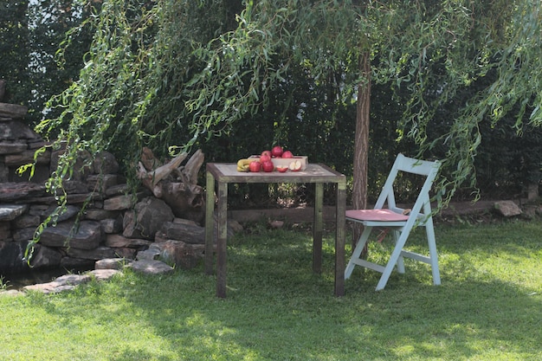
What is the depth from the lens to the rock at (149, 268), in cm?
599.2
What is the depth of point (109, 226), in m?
7.363
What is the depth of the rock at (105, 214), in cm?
746.9
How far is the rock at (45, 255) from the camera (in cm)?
707.4
